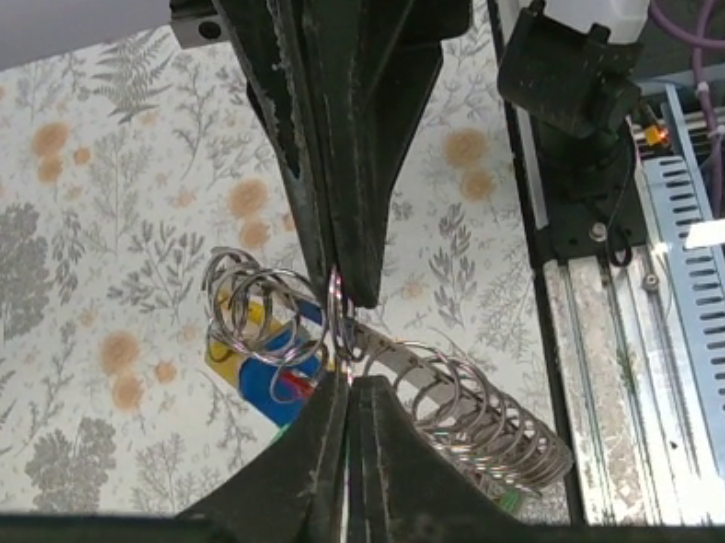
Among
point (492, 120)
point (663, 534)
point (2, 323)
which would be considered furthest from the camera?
point (2, 323)

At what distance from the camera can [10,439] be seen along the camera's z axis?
634mm

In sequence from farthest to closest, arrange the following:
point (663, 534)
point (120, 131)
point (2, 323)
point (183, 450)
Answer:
point (120, 131) > point (2, 323) > point (183, 450) > point (663, 534)

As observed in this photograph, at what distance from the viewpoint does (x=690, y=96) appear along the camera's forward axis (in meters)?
0.59

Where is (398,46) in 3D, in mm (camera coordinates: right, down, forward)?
(9, -55, 179)

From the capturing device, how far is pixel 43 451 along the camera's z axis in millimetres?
619

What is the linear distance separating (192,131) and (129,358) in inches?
9.33

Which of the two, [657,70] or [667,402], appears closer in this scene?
[667,402]

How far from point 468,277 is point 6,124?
562 millimetres

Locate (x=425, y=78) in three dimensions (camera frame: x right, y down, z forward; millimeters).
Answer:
(16, -47, 178)

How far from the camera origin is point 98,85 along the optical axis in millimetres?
788

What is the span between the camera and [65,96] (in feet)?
2.61

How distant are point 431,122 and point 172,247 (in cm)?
26.5

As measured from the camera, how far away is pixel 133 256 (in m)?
0.68

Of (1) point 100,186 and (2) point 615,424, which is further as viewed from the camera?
(1) point 100,186

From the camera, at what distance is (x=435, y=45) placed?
18.3 cm

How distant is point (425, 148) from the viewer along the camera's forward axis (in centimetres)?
63.8

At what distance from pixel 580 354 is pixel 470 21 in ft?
1.28

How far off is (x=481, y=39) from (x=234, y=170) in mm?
261

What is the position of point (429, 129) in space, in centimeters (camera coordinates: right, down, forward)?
(6.0, -12.6, 64.6)

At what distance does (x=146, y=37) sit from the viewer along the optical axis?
798 millimetres

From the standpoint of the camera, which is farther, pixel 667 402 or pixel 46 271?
pixel 46 271

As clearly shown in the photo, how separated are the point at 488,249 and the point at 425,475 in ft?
1.65
